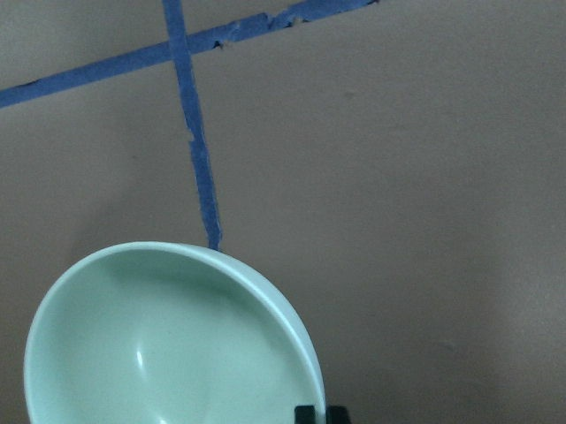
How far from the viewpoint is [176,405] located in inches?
8.00

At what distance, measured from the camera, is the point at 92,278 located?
0.596 feet

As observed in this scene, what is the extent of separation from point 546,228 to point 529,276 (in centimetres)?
2.2

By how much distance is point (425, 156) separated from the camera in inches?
7.17

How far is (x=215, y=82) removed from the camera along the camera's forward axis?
203mm

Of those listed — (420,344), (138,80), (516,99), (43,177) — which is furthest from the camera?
(43,177)

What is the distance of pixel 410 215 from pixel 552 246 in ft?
0.19

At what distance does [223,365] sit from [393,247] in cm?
9.9

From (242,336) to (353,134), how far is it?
108 millimetres

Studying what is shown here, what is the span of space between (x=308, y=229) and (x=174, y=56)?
4.35 inches

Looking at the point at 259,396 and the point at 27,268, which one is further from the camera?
the point at 27,268

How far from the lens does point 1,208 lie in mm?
244

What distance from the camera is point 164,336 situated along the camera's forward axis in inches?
7.85

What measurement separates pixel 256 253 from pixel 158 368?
0.07 m

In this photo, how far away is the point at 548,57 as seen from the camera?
16.6cm

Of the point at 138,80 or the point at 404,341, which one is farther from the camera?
the point at 138,80

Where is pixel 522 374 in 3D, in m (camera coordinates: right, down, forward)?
(0.107, 0.073, 0.181)

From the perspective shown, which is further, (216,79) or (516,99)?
(216,79)

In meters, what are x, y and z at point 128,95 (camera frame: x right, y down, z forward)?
(-0.082, -0.061, 0.215)

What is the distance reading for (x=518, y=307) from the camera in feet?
0.59

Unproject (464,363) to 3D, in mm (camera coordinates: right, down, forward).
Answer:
(83, 70, 187)

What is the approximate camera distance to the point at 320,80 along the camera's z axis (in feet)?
0.62

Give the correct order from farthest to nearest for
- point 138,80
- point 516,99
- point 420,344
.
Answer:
point 138,80 → point 420,344 → point 516,99
